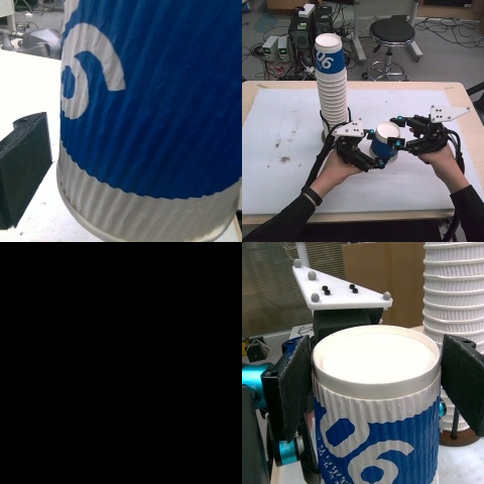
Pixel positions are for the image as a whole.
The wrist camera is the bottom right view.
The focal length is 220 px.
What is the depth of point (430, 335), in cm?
26.3
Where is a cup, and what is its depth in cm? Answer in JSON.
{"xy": [377, 418], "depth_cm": 8.3}
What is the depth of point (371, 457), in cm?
8.9
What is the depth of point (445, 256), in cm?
21.4
